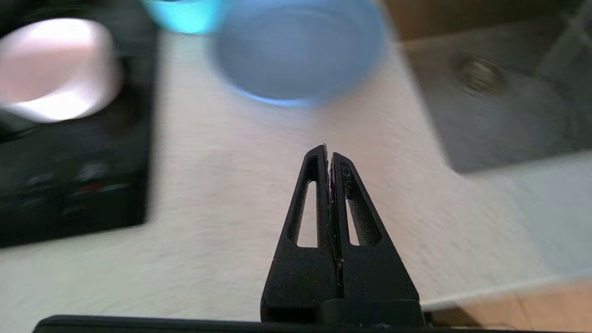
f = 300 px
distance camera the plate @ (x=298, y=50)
Measured from the camera, the plate @ (x=298, y=50) is 38 cm away.
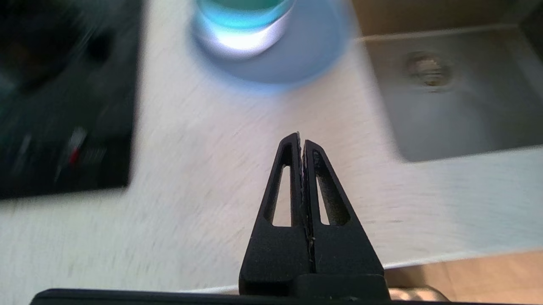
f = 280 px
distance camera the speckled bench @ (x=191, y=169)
Measured from the camera, the speckled bench @ (x=191, y=169) is 31 cm away.
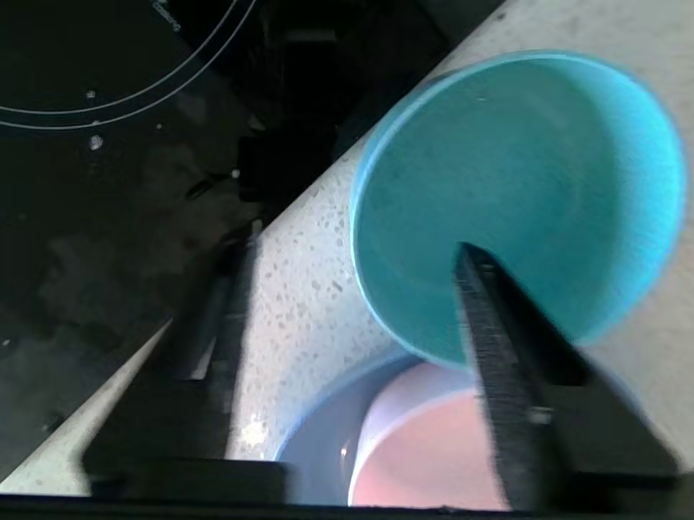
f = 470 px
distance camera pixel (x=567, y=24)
Measured from the camera, pixel (x=567, y=24) is 20 cm away.
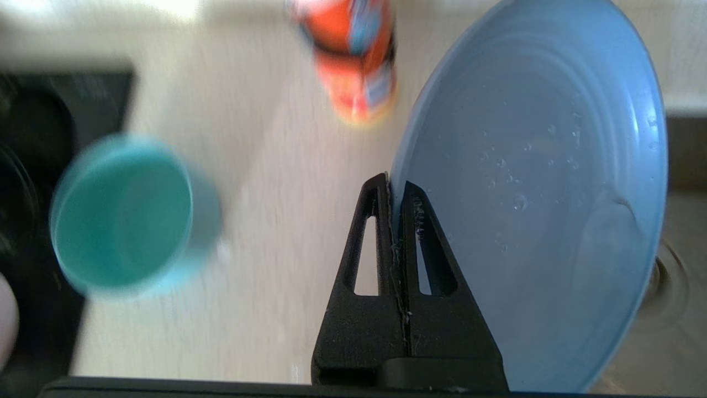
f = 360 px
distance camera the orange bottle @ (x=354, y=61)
Measured from the camera, the orange bottle @ (x=354, y=61) is 24 cm away.
